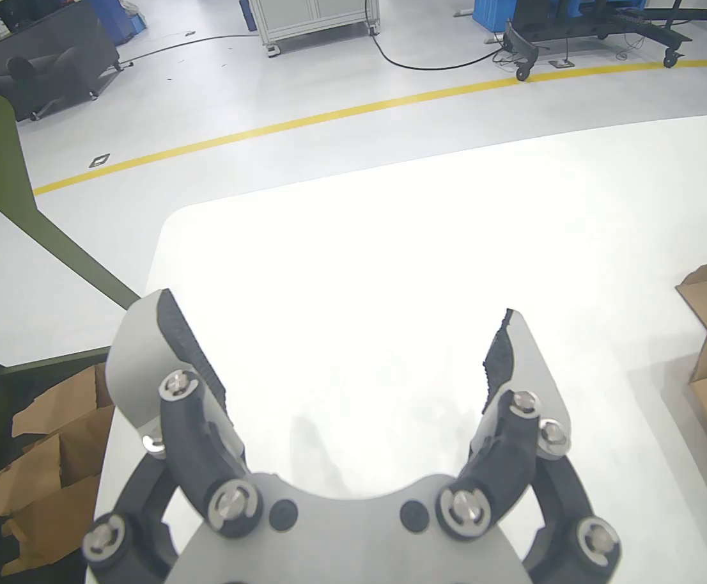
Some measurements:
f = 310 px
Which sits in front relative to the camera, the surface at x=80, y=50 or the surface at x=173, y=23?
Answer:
surface at x=80, y=50
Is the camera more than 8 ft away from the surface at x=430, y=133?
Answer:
No
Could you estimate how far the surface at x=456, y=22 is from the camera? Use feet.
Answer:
7.8
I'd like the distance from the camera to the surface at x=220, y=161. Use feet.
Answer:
5.3
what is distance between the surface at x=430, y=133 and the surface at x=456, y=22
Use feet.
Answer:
5.5
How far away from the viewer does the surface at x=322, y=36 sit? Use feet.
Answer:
8.5
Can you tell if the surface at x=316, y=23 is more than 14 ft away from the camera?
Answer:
No
